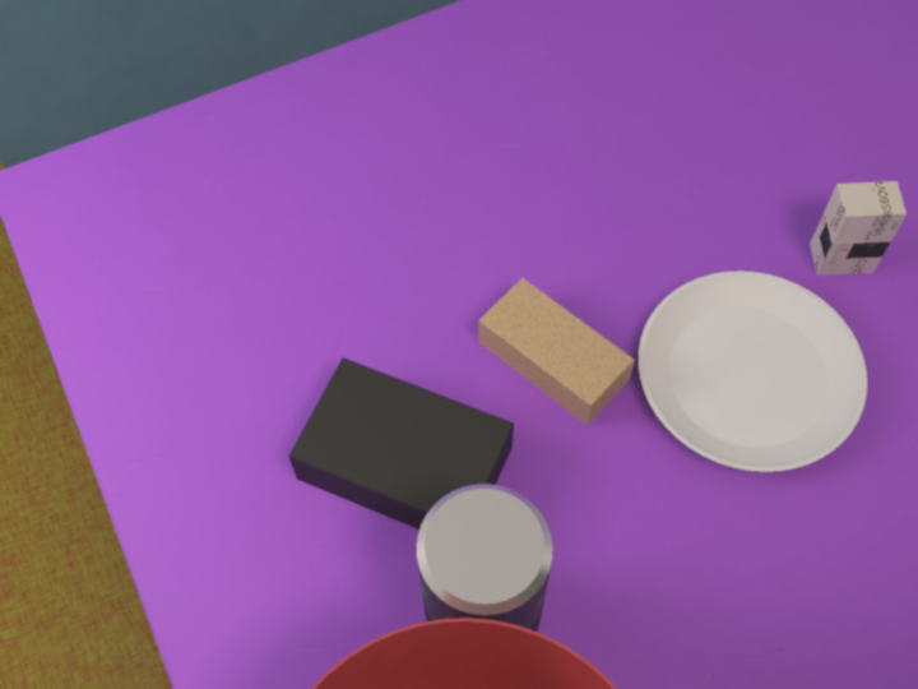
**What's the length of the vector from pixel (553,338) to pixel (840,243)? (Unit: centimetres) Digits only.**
19.8

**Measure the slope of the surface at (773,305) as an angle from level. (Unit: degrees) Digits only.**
28

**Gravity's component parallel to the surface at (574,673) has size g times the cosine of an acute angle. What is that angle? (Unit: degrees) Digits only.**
9

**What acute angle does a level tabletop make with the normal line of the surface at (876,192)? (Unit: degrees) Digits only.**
90

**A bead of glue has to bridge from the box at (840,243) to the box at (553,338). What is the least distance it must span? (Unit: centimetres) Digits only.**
15.4

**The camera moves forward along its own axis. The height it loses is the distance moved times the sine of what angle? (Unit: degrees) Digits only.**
61

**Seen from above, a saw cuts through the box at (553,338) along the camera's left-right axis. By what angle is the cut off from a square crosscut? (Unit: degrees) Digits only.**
47

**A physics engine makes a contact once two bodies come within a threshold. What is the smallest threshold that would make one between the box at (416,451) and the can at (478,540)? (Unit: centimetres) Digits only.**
0.7

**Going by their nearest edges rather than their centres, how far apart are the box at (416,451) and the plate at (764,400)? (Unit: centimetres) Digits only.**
8.8

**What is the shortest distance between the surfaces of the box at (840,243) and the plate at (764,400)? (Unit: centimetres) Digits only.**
2.3

